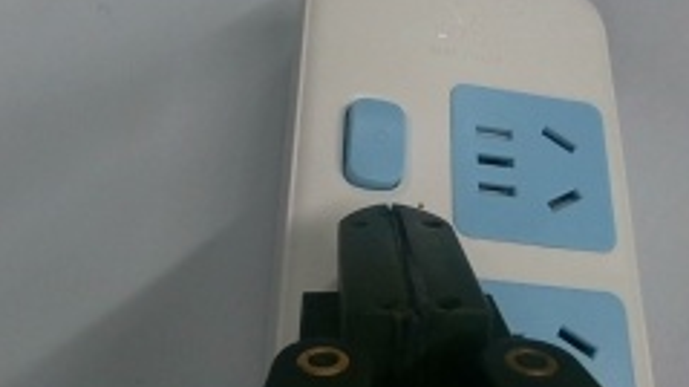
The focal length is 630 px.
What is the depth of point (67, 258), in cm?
13.3
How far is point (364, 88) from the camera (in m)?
0.13
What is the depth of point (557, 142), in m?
0.13
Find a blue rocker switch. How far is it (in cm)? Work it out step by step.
Location: (370, 142)
Endpoints: (344, 144), (405, 144)
Apparent span = 405 - 344 = 61 px
True span ≈ 1.2 cm
Distance = focal length * true span / apparent span = 630 * 1.2 / 61 = 12.4 cm
